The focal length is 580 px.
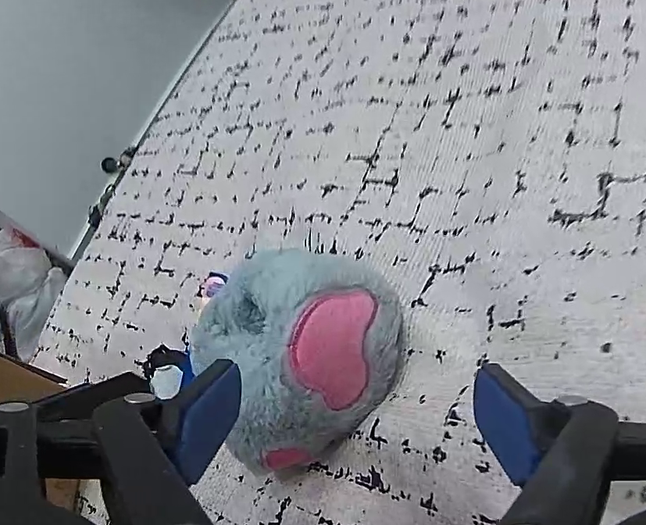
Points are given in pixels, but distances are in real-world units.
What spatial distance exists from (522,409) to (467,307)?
0.471 ft

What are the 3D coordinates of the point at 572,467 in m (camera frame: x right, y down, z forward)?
(0.034, 0.029, 0.072)

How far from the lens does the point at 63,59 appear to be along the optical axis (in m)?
1.310

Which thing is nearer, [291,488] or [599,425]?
[599,425]

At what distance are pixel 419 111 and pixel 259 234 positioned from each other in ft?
0.397

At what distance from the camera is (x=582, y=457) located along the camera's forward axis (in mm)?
74

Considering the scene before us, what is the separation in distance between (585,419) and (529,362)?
0.378 feet

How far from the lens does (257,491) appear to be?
0.891 ft

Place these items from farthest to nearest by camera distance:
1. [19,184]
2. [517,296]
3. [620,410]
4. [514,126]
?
[19,184] > [514,126] > [517,296] > [620,410]

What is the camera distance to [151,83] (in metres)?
1.508

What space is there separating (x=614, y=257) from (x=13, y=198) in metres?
1.388

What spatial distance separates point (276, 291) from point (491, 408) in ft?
0.431

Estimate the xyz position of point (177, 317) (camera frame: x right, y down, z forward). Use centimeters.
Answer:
(-9.2, 3.5, 36.2)

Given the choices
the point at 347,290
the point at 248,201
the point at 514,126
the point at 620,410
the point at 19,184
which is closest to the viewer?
the point at 620,410

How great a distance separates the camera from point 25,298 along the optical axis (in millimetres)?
1342

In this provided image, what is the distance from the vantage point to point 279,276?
9.37 inches

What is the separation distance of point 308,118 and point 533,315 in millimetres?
230

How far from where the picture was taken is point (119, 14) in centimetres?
139.7

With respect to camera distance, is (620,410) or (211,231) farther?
(211,231)

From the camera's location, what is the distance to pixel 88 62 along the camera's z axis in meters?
1.359

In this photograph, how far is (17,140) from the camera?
1259 millimetres

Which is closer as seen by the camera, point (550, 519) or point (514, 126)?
point (550, 519)

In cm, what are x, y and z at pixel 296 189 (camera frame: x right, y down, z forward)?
(-1.6, -4.4, 35.0)
